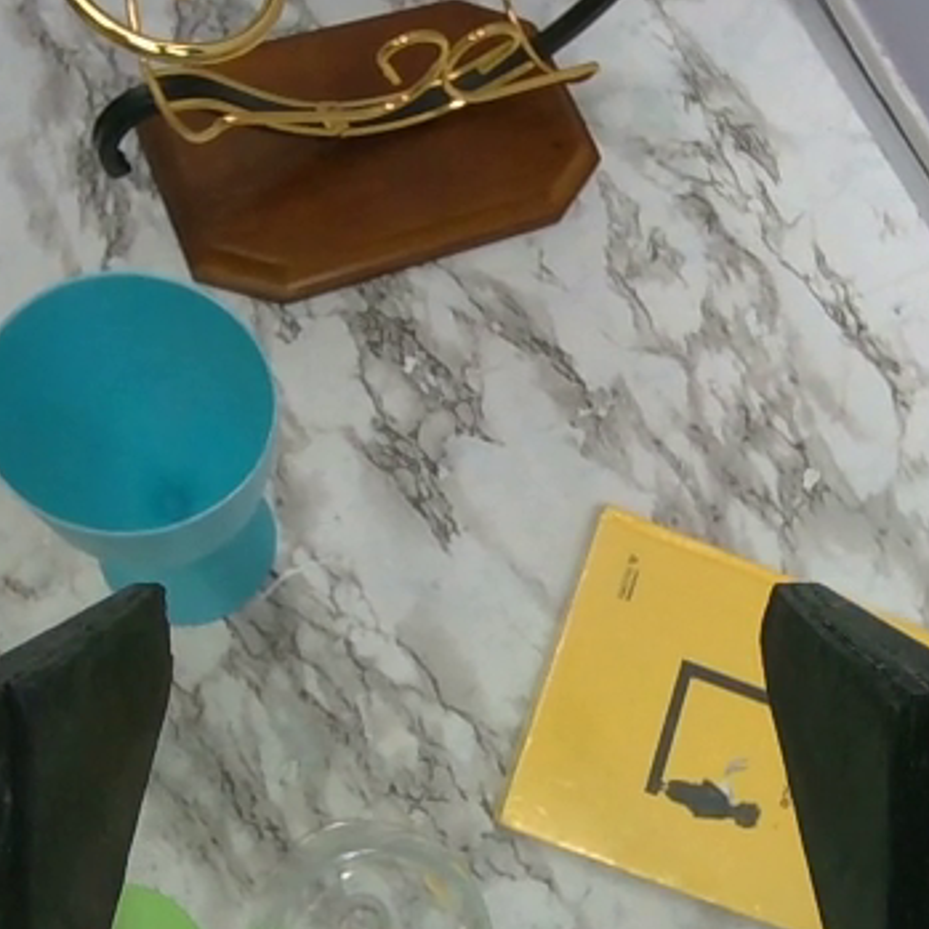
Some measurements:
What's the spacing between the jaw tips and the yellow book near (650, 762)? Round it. Around 32 cm.
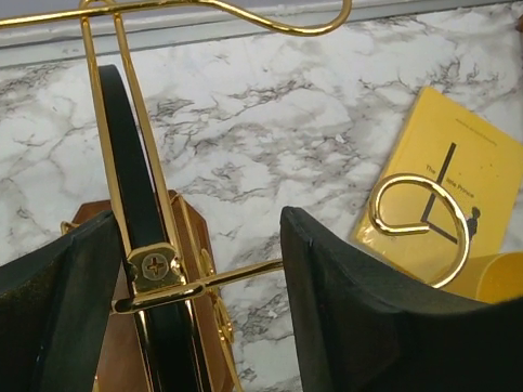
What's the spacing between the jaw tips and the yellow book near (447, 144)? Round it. Around 43 cm.
